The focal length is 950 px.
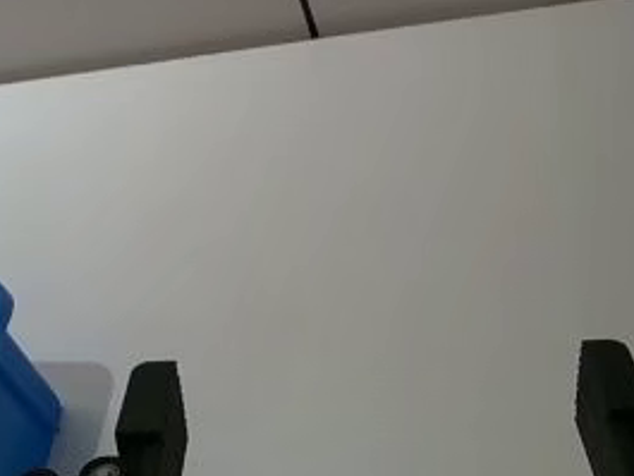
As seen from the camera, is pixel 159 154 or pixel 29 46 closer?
pixel 159 154

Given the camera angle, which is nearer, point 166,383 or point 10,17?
point 166,383

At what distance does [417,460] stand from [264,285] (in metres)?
0.113

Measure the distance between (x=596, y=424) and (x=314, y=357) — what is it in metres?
0.239

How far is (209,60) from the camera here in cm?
54.8

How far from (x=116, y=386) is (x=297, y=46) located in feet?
0.735

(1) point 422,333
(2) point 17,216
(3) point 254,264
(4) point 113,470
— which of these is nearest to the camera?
(4) point 113,470

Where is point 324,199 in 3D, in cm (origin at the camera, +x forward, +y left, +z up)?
(45.4, -0.4, 1.9)

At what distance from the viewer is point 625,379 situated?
0.541 ft

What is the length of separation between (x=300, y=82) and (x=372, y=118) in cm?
5.5

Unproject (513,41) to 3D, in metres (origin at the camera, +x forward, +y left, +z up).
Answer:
(0.490, -0.104, 0.104)

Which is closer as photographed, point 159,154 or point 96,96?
point 159,154

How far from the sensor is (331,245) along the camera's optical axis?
43.4 cm

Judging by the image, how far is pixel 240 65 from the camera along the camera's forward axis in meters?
0.536

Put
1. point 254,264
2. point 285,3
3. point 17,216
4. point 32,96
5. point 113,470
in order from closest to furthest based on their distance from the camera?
point 113,470
point 254,264
point 17,216
point 285,3
point 32,96

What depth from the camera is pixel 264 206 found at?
46.0 cm

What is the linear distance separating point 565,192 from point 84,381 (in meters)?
0.227

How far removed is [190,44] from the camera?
0.562 metres

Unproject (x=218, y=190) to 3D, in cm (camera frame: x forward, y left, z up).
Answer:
(47.5, 4.9, 2.5)

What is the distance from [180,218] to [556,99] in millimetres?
194

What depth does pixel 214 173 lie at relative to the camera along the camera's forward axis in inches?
19.06

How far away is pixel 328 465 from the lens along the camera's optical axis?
0.364 m

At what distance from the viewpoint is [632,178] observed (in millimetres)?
414
